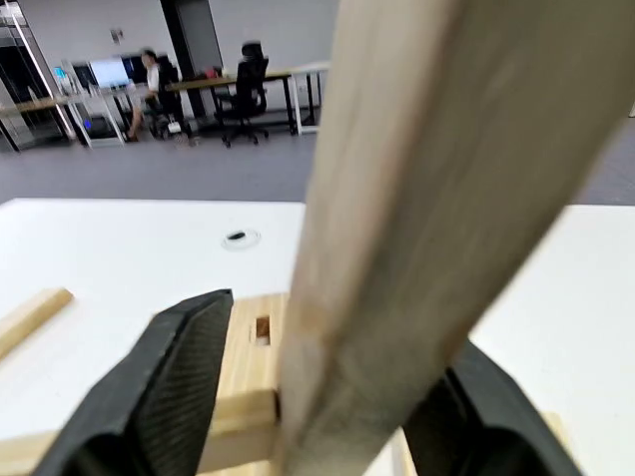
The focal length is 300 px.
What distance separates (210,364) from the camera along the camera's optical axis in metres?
0.078

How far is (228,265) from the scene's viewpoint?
37.6 cm

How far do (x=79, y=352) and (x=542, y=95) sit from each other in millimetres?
383

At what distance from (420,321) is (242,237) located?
394 millimetres

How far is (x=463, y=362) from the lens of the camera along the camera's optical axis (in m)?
0.062

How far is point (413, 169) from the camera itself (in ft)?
0.138

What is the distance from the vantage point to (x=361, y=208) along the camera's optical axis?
0.161ft

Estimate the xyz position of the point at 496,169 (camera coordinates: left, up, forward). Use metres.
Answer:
(-0.024, 0.009, 0.042)

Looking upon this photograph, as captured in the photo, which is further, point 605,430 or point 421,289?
point 605,430

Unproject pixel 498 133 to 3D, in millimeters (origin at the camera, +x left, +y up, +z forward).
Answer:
(-23, 13, 40)

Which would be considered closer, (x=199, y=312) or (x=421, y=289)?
(x=421, y=289)

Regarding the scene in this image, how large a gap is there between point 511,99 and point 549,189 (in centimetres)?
1.4

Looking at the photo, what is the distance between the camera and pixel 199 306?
0.250 feet

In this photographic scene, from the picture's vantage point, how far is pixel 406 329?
57 mm

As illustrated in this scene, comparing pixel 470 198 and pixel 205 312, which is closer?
pixel 470 198

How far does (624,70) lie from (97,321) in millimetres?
411

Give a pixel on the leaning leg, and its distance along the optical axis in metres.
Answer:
(397, 198), 0.044 metres

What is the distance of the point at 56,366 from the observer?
0.903ft
